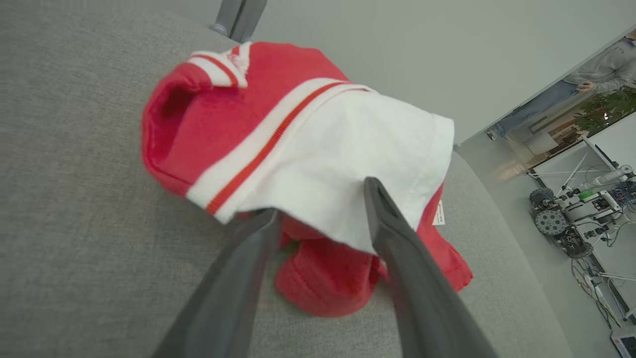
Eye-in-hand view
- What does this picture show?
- A gripper's two dark fingers reach towards a crumpled piece of fabric on a grey surface, with a wheeled machine in the background.
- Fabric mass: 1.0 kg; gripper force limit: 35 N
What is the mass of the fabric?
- 1.0 kg
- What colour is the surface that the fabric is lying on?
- The surface is grey.
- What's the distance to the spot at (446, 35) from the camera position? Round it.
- approximately 60cm
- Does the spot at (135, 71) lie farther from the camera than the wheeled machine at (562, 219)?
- no
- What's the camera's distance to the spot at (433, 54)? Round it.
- approximately 64cm
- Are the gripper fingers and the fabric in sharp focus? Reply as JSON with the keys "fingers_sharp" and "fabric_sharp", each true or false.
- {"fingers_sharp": false, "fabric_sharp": true}
